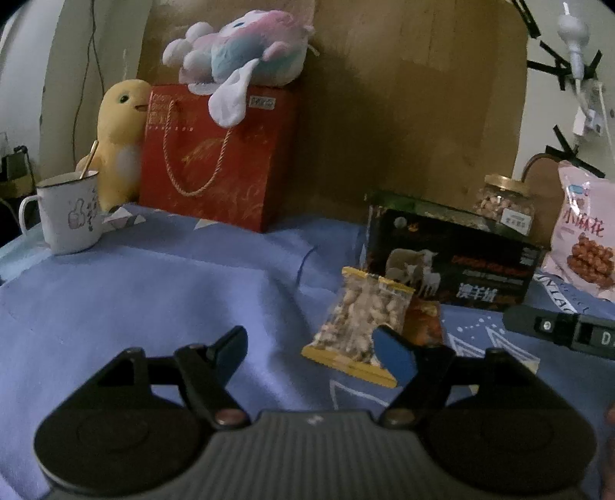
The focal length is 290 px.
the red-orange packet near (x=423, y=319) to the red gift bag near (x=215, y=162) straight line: 30.4 centimeters
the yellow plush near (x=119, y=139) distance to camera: 32.5 centimeters
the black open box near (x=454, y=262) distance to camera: 25.3 centimeters
